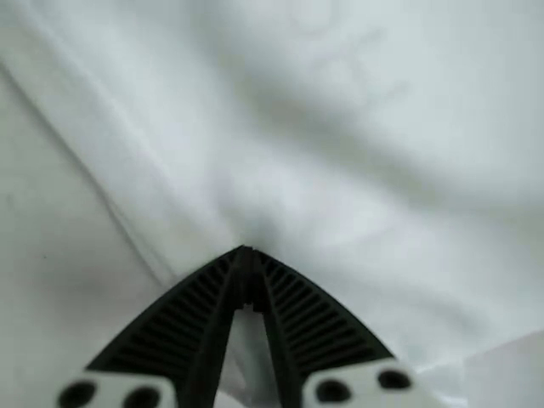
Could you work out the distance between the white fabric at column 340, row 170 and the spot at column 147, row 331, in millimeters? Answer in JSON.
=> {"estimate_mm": 74}
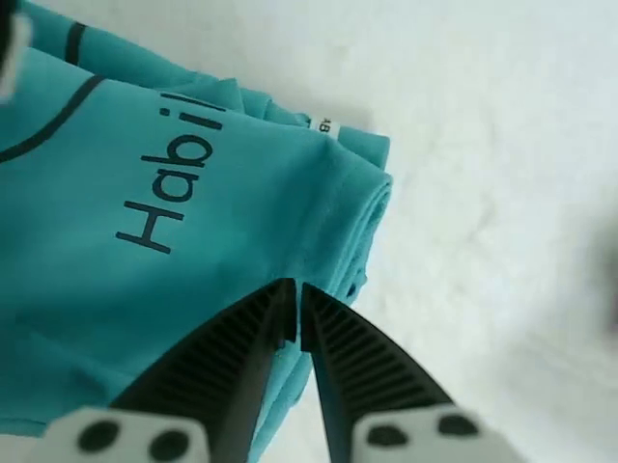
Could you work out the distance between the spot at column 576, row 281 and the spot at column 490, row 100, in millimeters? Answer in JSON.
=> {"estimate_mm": 78}
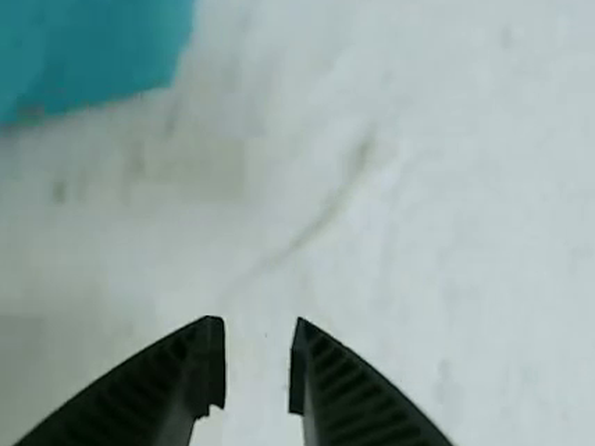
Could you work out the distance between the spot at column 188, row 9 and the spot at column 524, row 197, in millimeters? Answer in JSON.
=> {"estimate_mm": 100}
